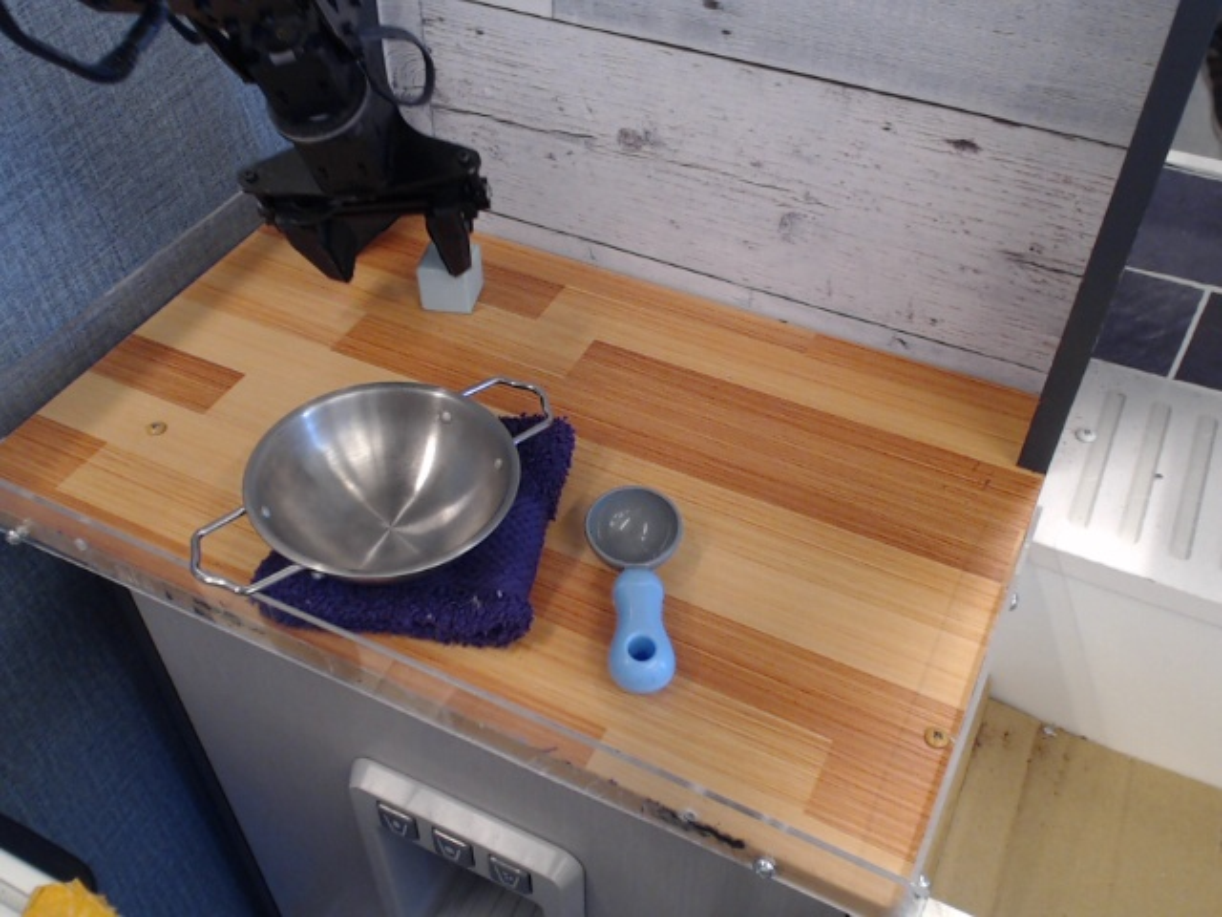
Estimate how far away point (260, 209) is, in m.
0.499
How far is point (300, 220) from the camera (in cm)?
49.1
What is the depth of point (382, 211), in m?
0.497
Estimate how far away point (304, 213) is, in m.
0.495
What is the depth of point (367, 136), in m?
0.447
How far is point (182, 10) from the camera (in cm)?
35.1
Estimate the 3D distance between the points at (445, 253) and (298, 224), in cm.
6.3
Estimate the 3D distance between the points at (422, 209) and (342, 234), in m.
0.055
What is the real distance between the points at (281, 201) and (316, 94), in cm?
8.1
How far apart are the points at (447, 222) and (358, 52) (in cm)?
8.8
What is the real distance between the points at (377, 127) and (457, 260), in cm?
7.6
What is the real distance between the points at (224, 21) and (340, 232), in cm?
16.1
